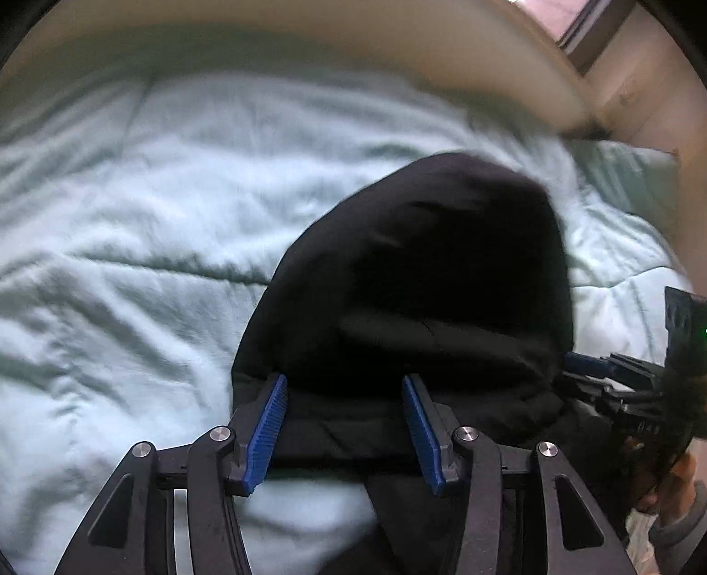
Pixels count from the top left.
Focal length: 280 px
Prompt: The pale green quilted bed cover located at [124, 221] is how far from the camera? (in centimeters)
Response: 12.6 cm.

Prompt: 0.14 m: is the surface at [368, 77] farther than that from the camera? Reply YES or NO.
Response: YES.

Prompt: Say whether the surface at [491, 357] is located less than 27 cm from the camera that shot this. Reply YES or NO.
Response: YES.

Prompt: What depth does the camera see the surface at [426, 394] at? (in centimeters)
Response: 9.7 cm.

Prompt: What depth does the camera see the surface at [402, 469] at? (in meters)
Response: 0.122 m.

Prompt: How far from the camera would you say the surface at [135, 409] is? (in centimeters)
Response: 9.4 cm.

